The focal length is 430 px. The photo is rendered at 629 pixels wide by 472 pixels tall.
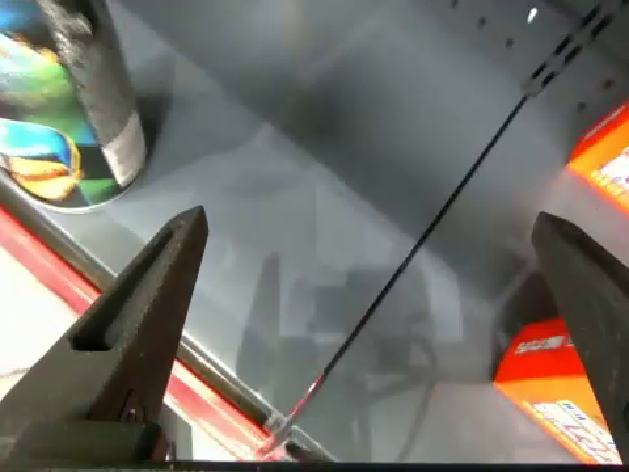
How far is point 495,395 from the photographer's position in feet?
0.781

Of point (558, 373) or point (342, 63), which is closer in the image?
point (558, 373)

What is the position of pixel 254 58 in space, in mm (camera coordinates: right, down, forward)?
(-41, -123, 299)

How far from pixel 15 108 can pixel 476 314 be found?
0.245 metres

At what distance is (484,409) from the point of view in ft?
0.766

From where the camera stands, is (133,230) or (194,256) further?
(133,230)

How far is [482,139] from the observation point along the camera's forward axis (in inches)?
12.11

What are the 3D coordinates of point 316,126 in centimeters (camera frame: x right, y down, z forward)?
(0.2, -7.3, 28.4)

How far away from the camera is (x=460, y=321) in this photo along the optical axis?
0.824 feet

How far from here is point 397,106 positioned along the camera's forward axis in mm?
303

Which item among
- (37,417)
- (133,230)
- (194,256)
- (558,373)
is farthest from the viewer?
(133,230)

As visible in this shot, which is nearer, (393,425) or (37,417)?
(37,417)

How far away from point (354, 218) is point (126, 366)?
0.198 metres

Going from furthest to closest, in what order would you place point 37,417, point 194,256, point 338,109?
1. point 338,109
2. point 194,256
3. point 37,417

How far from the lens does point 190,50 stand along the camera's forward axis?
293 mm

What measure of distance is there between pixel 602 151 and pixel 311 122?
0.201 meters

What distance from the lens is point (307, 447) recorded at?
210 mm

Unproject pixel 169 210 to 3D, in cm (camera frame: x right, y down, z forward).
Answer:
(-8.0, -1.4, 24.4)

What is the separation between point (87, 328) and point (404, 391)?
0.610 ft

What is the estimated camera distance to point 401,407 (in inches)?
8.88

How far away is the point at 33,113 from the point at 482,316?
245 millimetres

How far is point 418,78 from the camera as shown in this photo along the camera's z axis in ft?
1.041

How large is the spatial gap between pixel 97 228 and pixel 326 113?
157 mm
